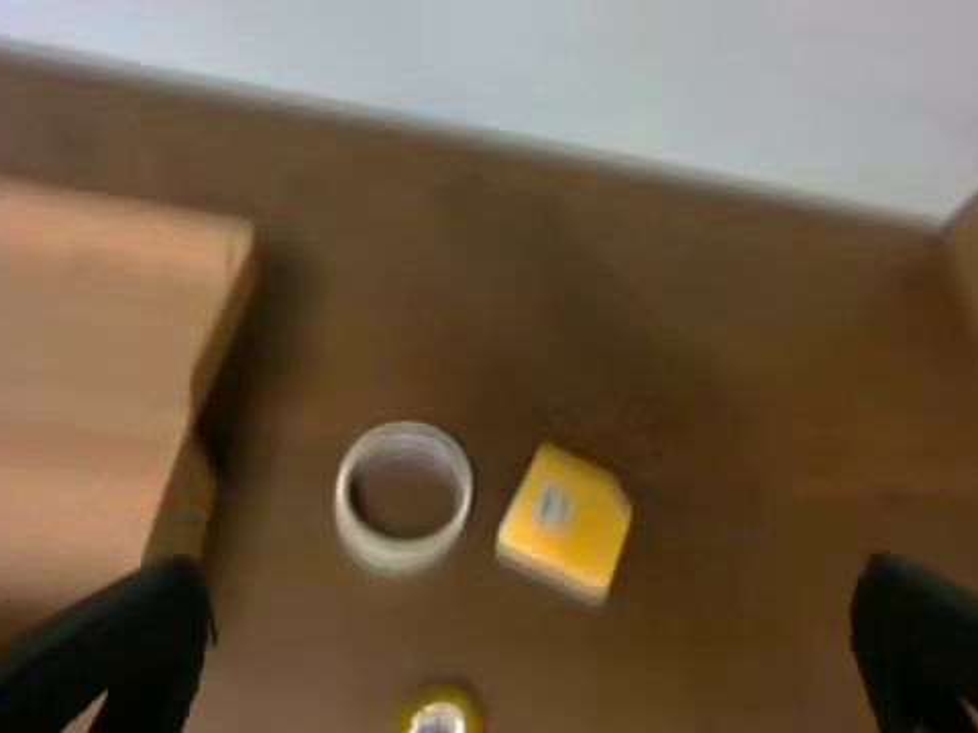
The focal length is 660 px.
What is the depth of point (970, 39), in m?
0.56
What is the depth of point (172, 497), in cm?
35.5
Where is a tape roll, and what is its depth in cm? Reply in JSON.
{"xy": [416, 444], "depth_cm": 48.1}
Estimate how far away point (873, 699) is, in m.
0.09
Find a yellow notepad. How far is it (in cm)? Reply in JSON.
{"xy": [565, 522], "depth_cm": 46.4}
